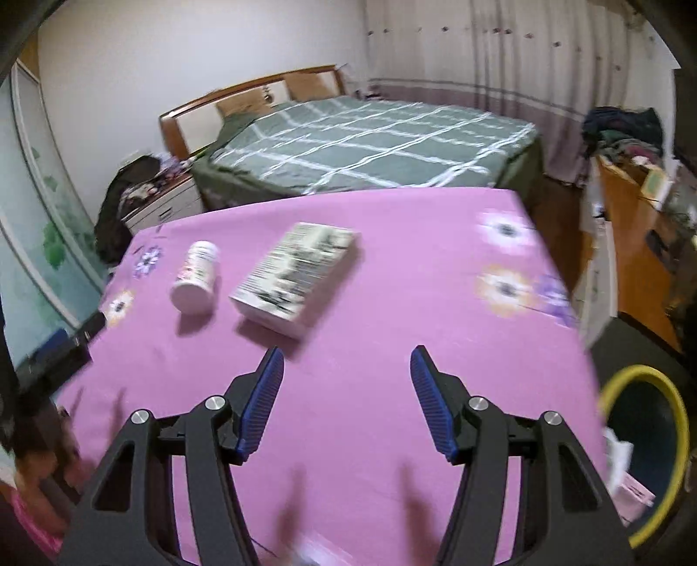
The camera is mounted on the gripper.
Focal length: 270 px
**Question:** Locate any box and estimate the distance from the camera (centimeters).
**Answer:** <296, 274>, 23 cm

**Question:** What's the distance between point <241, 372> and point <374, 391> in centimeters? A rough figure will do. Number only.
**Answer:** 11

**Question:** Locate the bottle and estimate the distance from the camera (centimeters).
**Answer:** <196, 279>, 24 cm

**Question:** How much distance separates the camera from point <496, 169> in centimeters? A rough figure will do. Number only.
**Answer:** 80

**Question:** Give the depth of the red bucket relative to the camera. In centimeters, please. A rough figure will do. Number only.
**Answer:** Red bucket not found.

